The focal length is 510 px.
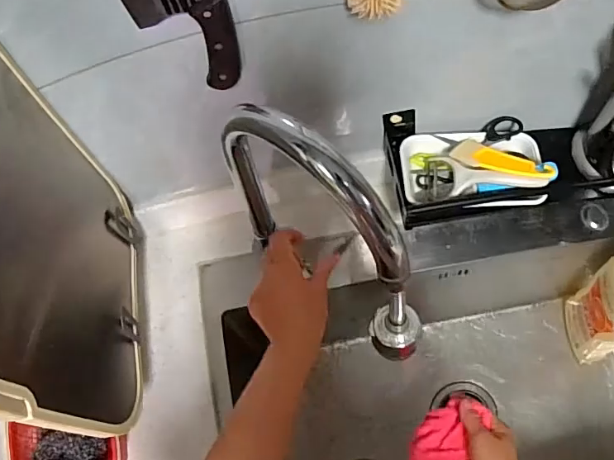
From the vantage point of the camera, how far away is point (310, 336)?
484mm

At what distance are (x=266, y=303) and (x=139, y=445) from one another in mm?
270

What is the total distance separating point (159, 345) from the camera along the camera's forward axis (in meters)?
0.64

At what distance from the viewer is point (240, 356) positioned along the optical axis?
667 millimetres

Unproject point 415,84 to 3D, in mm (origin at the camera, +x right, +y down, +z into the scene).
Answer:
(121, -175, 578)

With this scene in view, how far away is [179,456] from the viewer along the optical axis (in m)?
0.56

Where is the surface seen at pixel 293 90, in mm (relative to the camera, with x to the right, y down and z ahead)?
(-20, -156, 555)

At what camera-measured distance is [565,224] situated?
67.0 cm

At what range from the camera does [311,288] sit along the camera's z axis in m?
0.51

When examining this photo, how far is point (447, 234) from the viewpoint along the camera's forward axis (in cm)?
67.6

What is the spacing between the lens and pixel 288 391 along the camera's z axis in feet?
1.47

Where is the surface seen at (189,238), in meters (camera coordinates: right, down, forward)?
(-0.169, 0.008, 0.720)

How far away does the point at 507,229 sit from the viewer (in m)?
0.67
